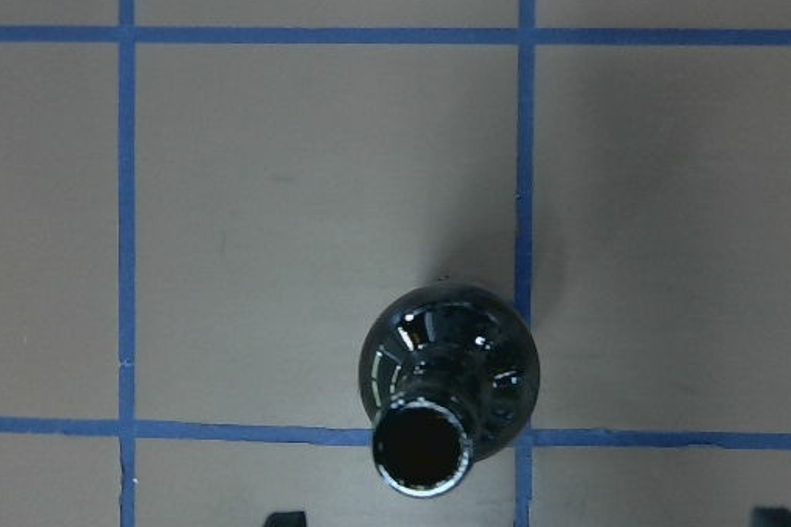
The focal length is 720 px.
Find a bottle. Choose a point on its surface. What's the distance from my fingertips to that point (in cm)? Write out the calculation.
Where the fingertips would meet: pixel (523, 526), depth ≈ 16.0 cm
Bottle: pixel (448, 359), depth ≈ 25.3 cm
Forward = object depth - fingertip depth = 25.3 - 16.0 = 9.3 cm
Right of the fingertips ≈ -1.9 cm
Down from the fingertips ≈ -2.5 cm
Total distance = √(forward² + right² + down²) = √(9.3² + (-1.9)² + (-2.5)²) = 9.8 cm
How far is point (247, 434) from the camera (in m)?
0.438
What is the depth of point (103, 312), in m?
0.438
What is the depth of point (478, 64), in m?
0.427
